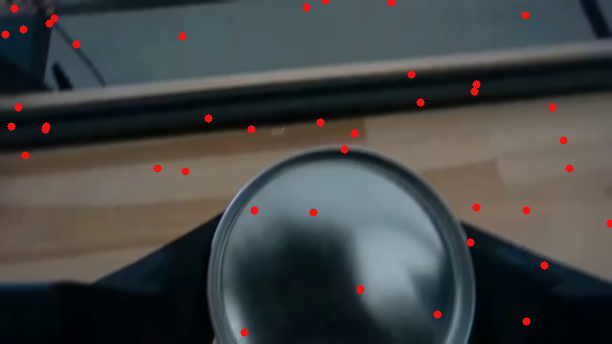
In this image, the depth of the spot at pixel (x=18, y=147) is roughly 19 cm.
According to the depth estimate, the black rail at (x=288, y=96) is 19 cm from the camera.
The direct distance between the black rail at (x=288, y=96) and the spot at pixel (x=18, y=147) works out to 17 cm.
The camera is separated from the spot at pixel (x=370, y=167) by 9 cm.
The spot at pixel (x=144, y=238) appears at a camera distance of 18 cm.
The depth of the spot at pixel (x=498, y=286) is 7 cm.
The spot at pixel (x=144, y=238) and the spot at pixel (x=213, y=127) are 8 cm apart.
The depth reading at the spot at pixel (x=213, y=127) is 20 cm.
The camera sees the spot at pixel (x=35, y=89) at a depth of 20 cm.
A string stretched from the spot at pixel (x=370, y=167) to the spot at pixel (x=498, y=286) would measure 4 cm.
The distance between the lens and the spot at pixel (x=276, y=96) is 19 cm.
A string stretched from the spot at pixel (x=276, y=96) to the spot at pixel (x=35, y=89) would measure 16 cm.
